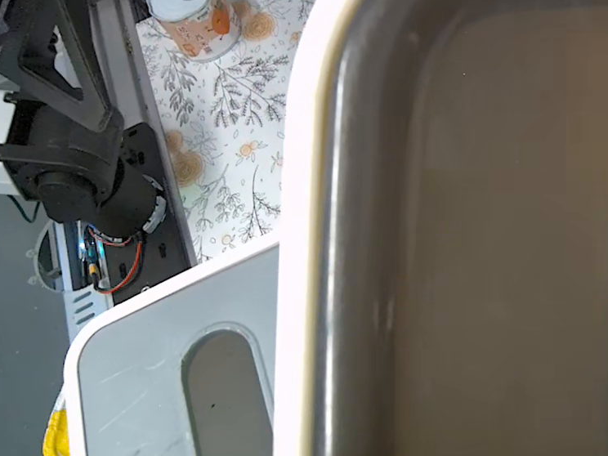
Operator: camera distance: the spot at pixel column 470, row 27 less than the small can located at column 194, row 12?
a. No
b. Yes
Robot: b.
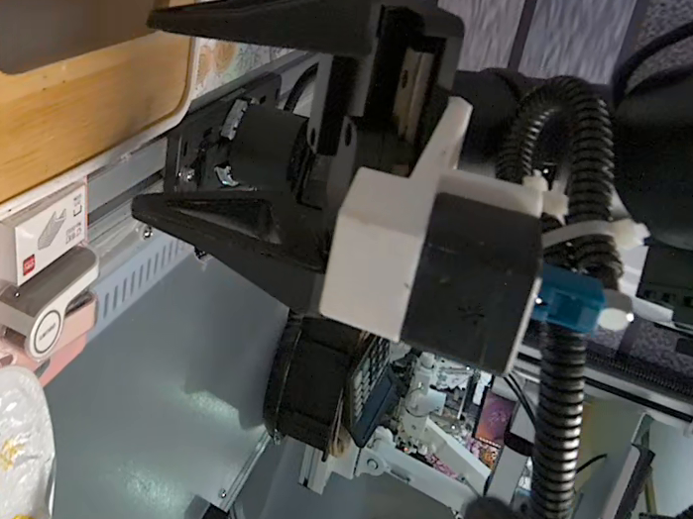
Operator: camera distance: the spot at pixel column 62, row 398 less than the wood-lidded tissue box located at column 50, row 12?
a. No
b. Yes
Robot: a.
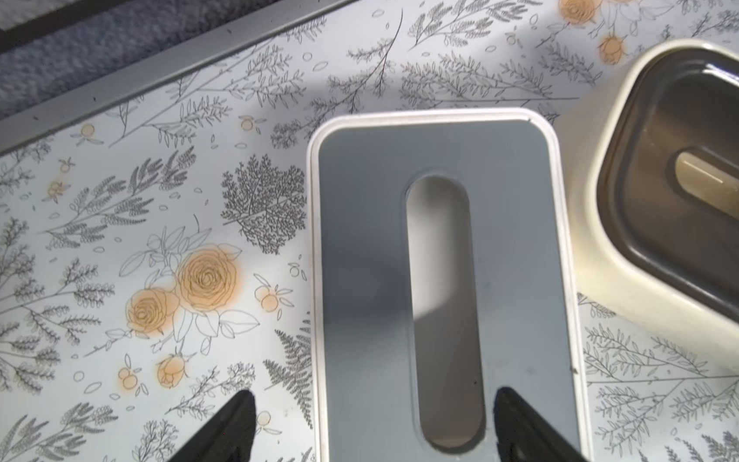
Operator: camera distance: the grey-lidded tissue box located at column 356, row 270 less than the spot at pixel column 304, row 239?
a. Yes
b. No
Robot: a.
